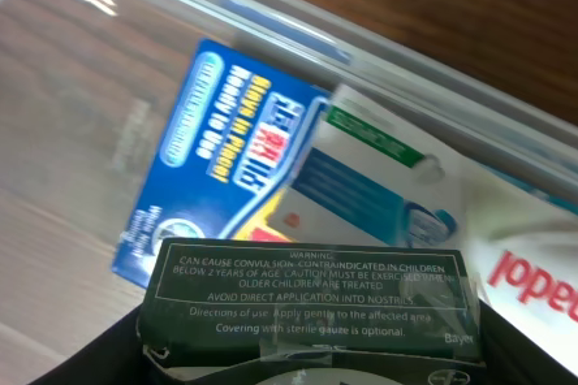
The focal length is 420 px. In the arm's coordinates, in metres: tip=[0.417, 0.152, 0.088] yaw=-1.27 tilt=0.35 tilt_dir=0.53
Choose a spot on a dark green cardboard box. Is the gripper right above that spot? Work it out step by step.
Dark green cardboard box: at (314, 290)
Spot straight below the gripper: (315, 326)
Gap right in the picture: about 0.001 m
Gap up in the picture: about 0.014 m
Picture right, in the arm's axes = (cos(yaw), sin(yaw)) = (cos(-1.27), sin(-1.27)) = (0.296, -0.955)
Picture up, in the arm's axes = (-sin(yaw), cos(yaw)) = (0.955, 0.296)
Move = gap right * picture right + gap up * picture up = 0.001 * (0.296, -0.955) + 0.014 * (0.955, 0.296) = (0.014, 0.003) m
Target = tip + move = (0.417, 0.152) + (0.014, 0.003) = (0.431, 0.155) m
Length of the move = sqrt(0.014^2 + 0.003^2) = 0.014 m
Lined up (within 0.02 m)? 0.014 < 0.02, so yes
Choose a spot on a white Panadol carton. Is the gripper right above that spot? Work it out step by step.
White Panadol carton: at (568, 297)
Spot straight below the gripper: (315, 326)
Gap right in the picture: about 0.071 m
Gap up in the picture: about -0.003 m
Picture right, in the arm's axes = (cos(yaw), sin(yaw)) = (cos(-1.27), sin(-1.27)) = (0.296, -0.955)
Picture up, in the arm's axes = (-sin(yaw), cos(yaw)) = (0.955, 0.296)
Move = gap right * picture right + gap up * picture up = 0.071 * (0.296, -0.955) + (-0.003) * (0.955, 0.296) = (0.018, -0.069) m
Target = tip + move = (0.417, 0.152) + (0.018, -0.069) = (0.435, 0.083) m
Length of the move = sqrt(0.018^2 + (-0.069)^2) = 0.071 m
Lined up (within 0.02 m)? 0.071 >= 0.02, so no
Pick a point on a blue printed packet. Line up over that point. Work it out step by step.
Blue printed packet: at (210, 152)
Spot straight below the gripper: (315, 326)
Gap right in the picture: about -0.043 m
Gap up in the picture: about 0.035 m
Picture right, in the arm's axes = (cos(yaw), sin(yaw)) = (cos(-1.27), sin(-1.27)) = (0.296, -0.955)
Picture up, in the arm's axes = (-sin(yaw), cos(yaw)) = (0.955, 0.296)
Move = gap right * picture right + gap up * picture up = -0.043 * (0.296, -0.955) + 0.035 * (0.955, 0.296) = (0.021, 0.051) m
Target = tip + move = (0.417, 0.152) + (0.021, 0.051) = (0.438, 0.203) m
Length of the move = sqrt(0.021^2 + 0.051^2) = 0.055 m
Lined up before moving (within 0.02 m)? 0.055 >= 0.02, so no
